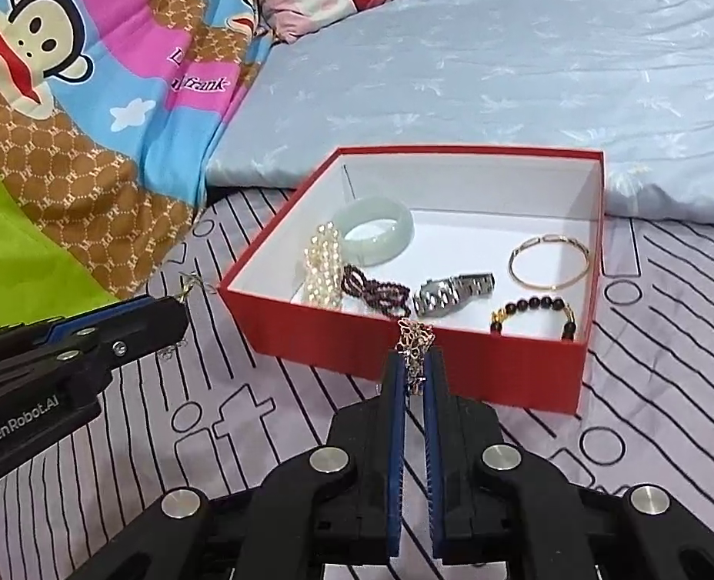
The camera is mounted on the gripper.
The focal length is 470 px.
Judge whether the point at column 135, row 315 lies more than 10 inches away from the camera. True or false?
Answer: false
Is the point at column 481, row 553 nearer the camera than the point at column 380, row 38, or is it the reverse?
Answer: the point at column 481, row 553
depth from camera for the point at column 382, row 23
Answer: about 31.5 inches
What's the depth to the point at column 55, row 542?
Answer: about 10.2 inches
